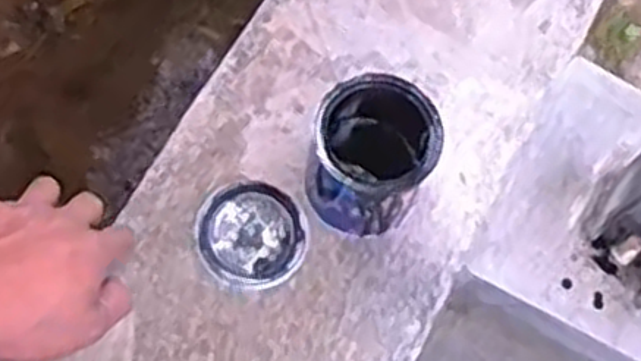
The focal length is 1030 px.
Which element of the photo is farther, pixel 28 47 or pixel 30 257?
pixel 28 47

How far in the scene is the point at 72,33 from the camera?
5.805ft

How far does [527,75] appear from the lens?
1047 millimetres

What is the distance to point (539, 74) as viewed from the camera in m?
1.049

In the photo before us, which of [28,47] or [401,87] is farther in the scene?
[28,47]

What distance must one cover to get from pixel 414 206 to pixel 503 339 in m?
0.219

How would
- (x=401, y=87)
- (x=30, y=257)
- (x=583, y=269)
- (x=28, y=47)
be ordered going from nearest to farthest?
(x=30, y=257)
(x=401, y=87)
(x=583, y=269)
(x=28, y=47)

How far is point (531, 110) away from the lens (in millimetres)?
1036

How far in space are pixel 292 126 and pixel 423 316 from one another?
21.9cm

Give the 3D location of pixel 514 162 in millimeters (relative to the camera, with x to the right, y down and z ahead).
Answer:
(188, -18, 1017)

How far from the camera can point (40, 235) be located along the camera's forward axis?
0.596m

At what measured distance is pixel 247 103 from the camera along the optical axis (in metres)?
1.005

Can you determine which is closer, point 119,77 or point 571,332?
point 571,332

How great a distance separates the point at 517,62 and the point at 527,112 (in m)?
0.054

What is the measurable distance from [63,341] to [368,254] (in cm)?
42.9

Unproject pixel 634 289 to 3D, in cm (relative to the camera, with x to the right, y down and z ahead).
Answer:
(29.3, 10.2, 98.7)

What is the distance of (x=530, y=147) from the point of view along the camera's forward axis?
3.361 ft

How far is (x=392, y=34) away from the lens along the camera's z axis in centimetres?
104.8

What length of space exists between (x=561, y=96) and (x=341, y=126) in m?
0.242

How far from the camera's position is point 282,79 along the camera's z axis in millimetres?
1017

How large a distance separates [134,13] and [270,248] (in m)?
0.990

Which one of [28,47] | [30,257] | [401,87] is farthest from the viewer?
[28,47]

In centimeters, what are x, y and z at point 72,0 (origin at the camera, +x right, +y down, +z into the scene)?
(-43.8, -31.8, 178.7)
